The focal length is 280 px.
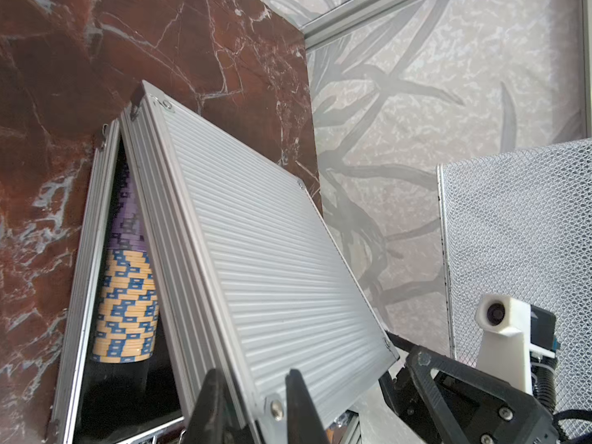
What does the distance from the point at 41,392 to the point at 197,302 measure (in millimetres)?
154

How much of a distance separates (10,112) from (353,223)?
498 millimetres

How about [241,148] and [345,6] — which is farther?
[345,6]

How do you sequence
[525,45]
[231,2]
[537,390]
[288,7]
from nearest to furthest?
[537,390] < [231,2] < [525,45] < [288,7]

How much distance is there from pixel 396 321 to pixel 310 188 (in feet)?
0.953

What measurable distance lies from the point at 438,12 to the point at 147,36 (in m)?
0.429

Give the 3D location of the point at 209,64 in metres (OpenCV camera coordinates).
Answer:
(-0.097, -0.163, 0.302)

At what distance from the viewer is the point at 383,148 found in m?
0.513

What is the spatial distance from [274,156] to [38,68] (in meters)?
0.269

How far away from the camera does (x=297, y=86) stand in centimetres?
46.7

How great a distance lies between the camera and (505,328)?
0.782ft

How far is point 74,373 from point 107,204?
4.02 inches

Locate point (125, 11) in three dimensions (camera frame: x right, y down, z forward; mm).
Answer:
(-144, -166, 224)

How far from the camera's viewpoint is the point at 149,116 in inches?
6.11

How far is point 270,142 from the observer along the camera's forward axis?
393 mm

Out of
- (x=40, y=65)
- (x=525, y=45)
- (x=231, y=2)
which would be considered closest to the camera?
(x=40, y=65)

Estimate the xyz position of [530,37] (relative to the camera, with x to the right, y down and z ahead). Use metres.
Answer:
(0.310, -0.230, 0.402)

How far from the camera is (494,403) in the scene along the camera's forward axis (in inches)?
7.83

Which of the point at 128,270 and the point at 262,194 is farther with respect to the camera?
the point at 262,194

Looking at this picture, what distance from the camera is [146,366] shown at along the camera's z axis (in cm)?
21.3

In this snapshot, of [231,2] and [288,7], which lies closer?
[231,2]

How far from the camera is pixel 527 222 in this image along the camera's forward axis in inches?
16.65

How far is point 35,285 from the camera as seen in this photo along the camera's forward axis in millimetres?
163
